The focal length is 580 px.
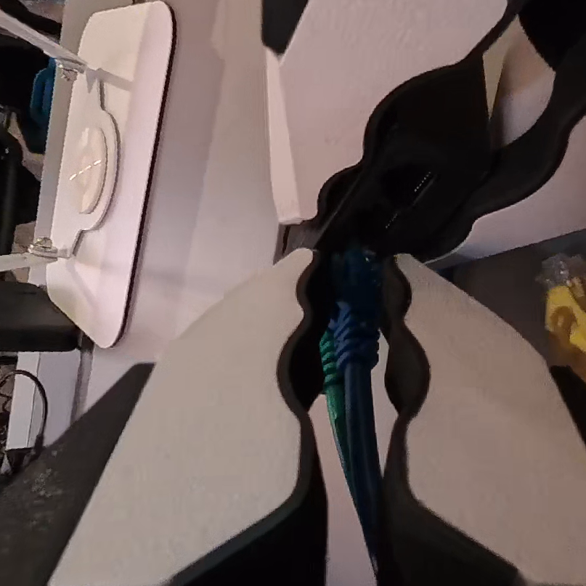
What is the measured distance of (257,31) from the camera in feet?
0.972

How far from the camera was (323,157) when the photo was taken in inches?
4.60

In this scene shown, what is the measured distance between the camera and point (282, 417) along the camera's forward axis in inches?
3.31

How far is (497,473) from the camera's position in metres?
0.072

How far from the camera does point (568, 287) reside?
0.439 feet

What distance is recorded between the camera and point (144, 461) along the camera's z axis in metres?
0.080

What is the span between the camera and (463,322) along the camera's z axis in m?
0.101
